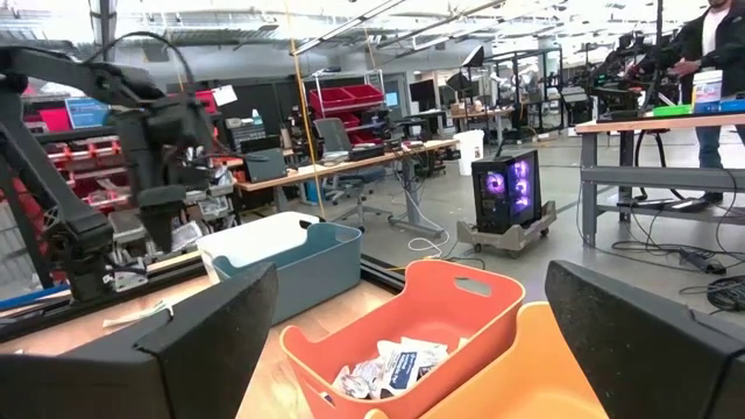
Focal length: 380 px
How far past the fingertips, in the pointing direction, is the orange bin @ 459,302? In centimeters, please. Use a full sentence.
In the gripper's forward direction, the gap from the tips to the orange bin @ 459,302 measures 25.8 centimeters.
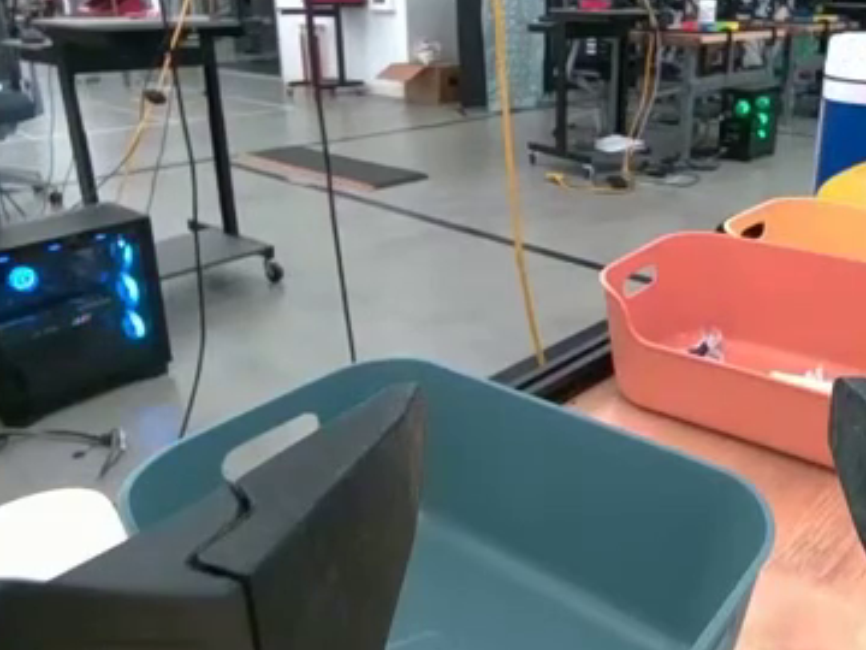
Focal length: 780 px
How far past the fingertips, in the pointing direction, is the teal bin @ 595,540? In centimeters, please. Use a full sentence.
In the gripper's forward direction, the gap from the tips to the teal bin @ 595,540 measures 16.1 centimeters.
